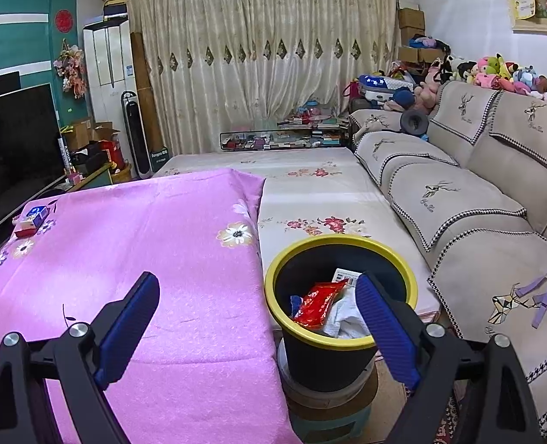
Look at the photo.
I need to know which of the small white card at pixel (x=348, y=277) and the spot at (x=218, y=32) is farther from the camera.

The spot at (x=218, y=32)

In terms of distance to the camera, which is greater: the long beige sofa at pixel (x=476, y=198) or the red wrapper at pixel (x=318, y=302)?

The long beige sofa

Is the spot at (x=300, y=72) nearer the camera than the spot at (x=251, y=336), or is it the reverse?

The spot at (x=251, y=336)

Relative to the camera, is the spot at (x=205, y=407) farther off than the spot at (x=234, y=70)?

No

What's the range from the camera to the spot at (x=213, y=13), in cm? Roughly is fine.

Around 209 cm

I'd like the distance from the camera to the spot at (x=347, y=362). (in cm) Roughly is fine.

Around 36 cm

